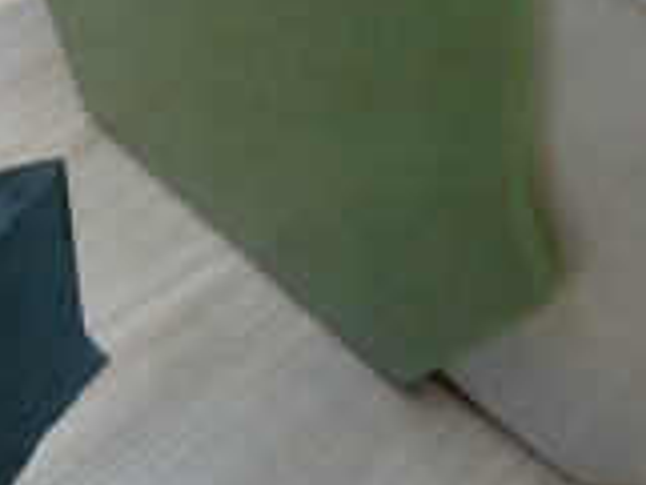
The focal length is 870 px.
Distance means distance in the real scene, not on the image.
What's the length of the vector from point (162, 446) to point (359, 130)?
8.5 centimeters.

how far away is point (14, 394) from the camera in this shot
8.3 centimeters.

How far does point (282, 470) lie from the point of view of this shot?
17.6 centimeters.

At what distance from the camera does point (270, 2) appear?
13.0 centimeters.

